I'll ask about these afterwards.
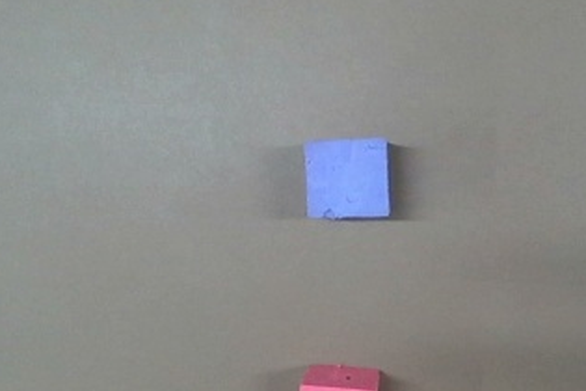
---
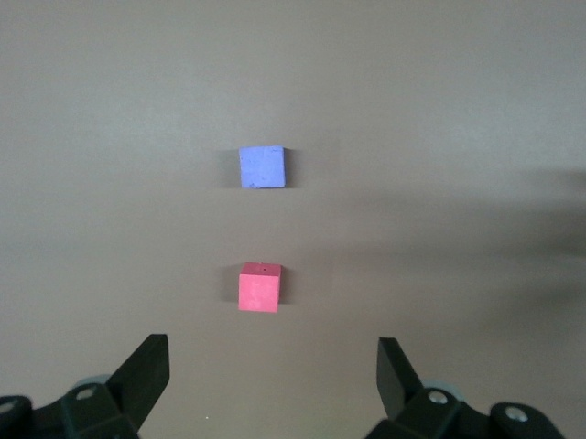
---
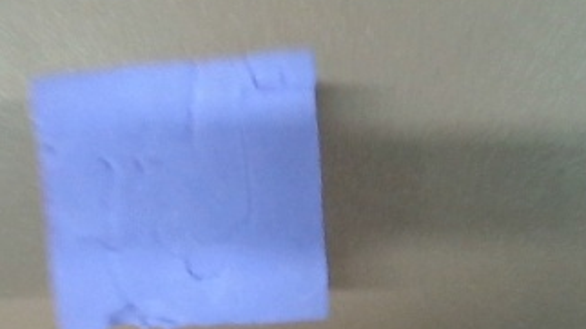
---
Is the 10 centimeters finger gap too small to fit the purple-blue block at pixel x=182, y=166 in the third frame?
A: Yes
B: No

B

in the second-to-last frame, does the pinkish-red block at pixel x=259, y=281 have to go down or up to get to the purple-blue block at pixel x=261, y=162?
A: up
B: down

A

